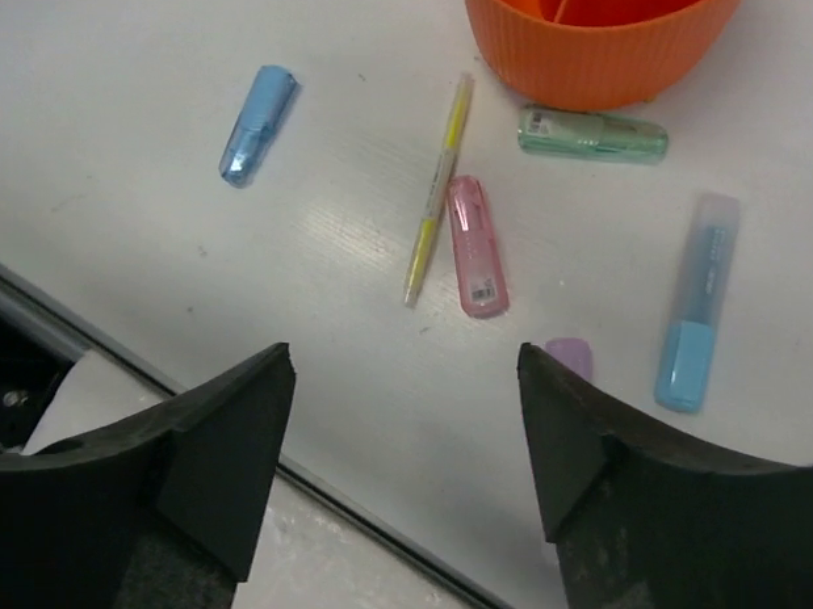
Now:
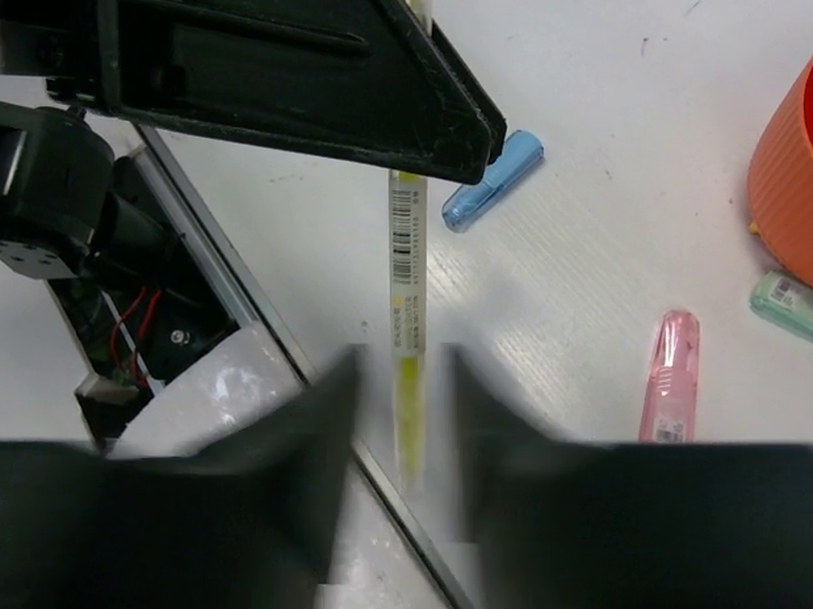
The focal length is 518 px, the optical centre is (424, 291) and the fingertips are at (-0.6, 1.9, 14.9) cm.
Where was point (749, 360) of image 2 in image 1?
[534, 197]
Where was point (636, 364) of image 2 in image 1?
[441, 240]
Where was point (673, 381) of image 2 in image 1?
[472, 243]
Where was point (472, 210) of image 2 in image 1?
[248, 161]
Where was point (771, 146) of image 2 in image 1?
out of view
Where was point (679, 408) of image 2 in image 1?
[484, 265]
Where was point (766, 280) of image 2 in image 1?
[523, 118]
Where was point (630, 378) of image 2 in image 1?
[439, 256]
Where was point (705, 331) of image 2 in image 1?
[488, 187]
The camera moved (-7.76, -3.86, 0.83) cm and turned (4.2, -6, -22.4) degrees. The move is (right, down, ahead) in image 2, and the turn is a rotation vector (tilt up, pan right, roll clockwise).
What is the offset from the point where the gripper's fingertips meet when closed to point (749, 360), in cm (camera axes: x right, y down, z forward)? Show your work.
Match in image 1: (534, 197)
Lens distortion: small
Without the rotation = (534, 197) rotated by (-4.2, 6, 22.4) degrees = (611, 293)
Shift in x = 611 − 749 = -138 px
Pixels from centre = 611 − 424 = 187 px
Depth = (focal length × move right − pixels from centre × move ahead) / shift = (518 × (-7.76) − 187 × 0.83) / (-138) = (-4019.68 − 155.21) / (-138) = -4174.89 / (-138) = 30.3 cm
Right of the camera ≈ 19.3 cm
Down from the camera ≈ 4.1 cm
Offset = (right, down, depth) − fingertips = (19.3, 4.1, 30.3) − (-0.6, 1.9, 14.9) = (19.9, 2.2, 15.4) cm
Would the fingertips close on that exact spot? no
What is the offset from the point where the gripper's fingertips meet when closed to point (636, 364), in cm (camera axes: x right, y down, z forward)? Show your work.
Match in image 1: (441, 240)
Lens distortion: small
Without the rotation = (441, 240) rotated by (-4.2, 6, 22.4) degrees = (505, 298)
Shift in x = 505 − 636 = -131 px
Pixels from centre = 505 − 424 = 81 px
Depth = (focal length × move right − pixels from centre × move ahead) / shift = (518 × (-7.76) − 81 × 0.83) / (-131) = (-4019.68 − 67.23) / (-131) = -4086.91 / (-131) = 31.2 cm
Right of the camera = (x − centre x) × depth / focal length = (636 − 424) × 31.2 / 518 = 12.8 cm
Down from the camera = (y − centre y) × depth / focal length = (364 − 291) × 31.2 / 518 = 4.4 cm
Offset = (right, down, depth) − fingertips = (12.8, 4.4, 31.2) − (-0.6, 1.9, 14.9) = (13.4, 2.5, 16.3) cm
Would the fingertips close on that exact spot? no
